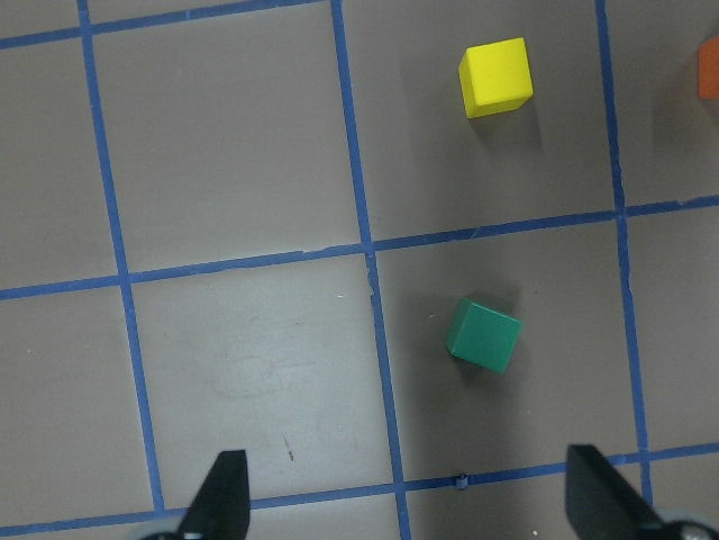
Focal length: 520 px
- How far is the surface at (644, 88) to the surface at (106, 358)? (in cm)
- Approximately 57.4 centimetres.
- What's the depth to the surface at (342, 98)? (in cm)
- Approximately 49.0 centimetres.
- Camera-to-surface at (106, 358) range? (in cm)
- Approximately 51.0 centimetres.
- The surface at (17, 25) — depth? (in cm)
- Approximately 49.0 centimetres.
